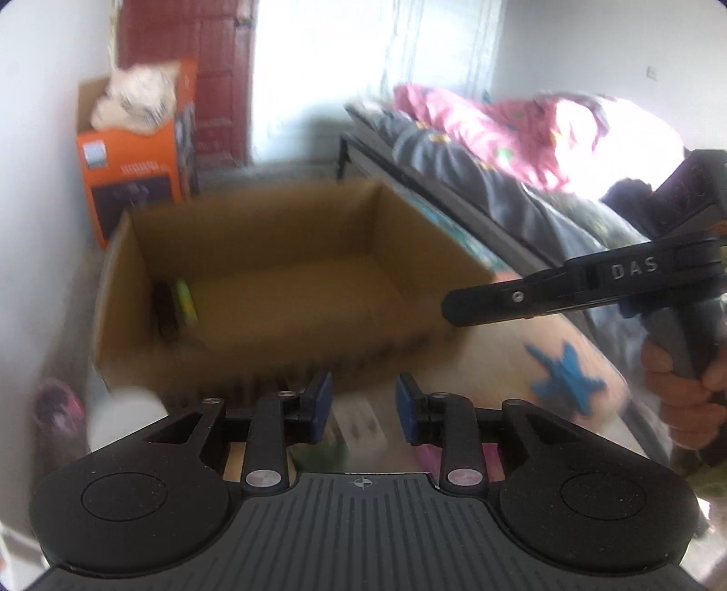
(1) Check whether the distance from the camera to the orange carton at (136, 181) is below 50 centimeters. Answer yes or no.
Solution: No
(2) How far is the spot at pixel (360, 332) from the orange carton at (136, 181) (centimeters)?
Solution: 120.3
(3) From this vantage point, how far off is the spot at pixel (233, 138) (centimeters)?
Solution: 168.3
(4) For this image, determine the depth of the spot at pixel (494, 335). Answer in centimeters.
Solution: 36.7
(5) I need the actual distance from the spot at pixel (494, 335) to the spot at pixel (557, 470), not the on-screen one. Answer in centimeters.
Solution: 32.6
(6) How far off is the spot at pixel (233, 138) from the spot at pixel (209, 293) (centimeters)?
Solution: 171.2
(7) Give the depth of the spot at pixel (209, 293) relative to the camera. Answer in centimeters.
Solution: 35.3
(8) What distance separates the spot at pixel (360, 332) from the camera (centimeters)?
Solution: 22.6
